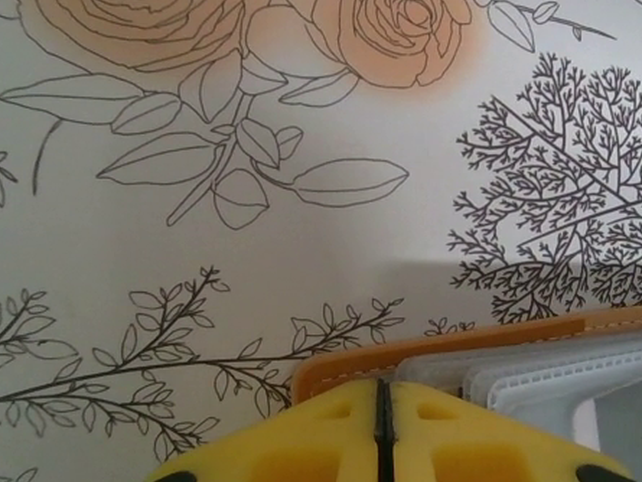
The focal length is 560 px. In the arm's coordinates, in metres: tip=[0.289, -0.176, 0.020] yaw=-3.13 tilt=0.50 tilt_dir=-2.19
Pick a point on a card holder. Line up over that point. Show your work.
Card holder: at (485, 336)
Where the gripper would land: (370, 391)
Offset right in the picture ≈ 0.022 m
Offset up in the picture ≈ 0.008 m
Picture right, in the arm's axes = (cos(yaw), sin(yaw)) = (cos(-3.13), sin(-3.13)) = (-1.000, -0.012)
Picture up, in the arm's axes = (-sin(yaw), cos(yaw)) = (0.012, -1.000)
Move = offset right × picture right + offset up × picture up = 0.022 × (-1.000, -0.012) + 0.008 × (0.012, -1.000) = (-0.022, -0.008) m
New position = tip + move = (0.289, -0.176) + (-0.022, -0.008) = (0.267, -0.184) m
Length of the move = √((-0.022)² + (-0.008)²) = 0.023 m
Lined up before the move (within 0.02 m)? 0.023 ≥ 0.02, so no
